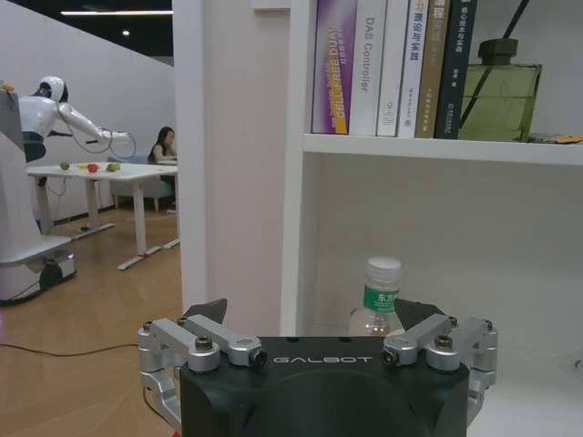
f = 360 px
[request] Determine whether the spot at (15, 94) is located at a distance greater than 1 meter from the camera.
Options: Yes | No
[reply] Yes
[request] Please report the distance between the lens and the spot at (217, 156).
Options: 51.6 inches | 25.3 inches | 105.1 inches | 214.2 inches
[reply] 25.3 inches
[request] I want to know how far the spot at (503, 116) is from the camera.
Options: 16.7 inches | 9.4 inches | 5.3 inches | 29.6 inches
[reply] 16.7 inches
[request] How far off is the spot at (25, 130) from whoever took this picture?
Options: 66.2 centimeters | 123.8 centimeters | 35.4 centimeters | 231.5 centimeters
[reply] 231.5 centimeters
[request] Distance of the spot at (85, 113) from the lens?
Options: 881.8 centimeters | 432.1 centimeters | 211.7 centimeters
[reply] 432.1 centimeters
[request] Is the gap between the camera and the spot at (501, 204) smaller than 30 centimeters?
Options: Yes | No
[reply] No
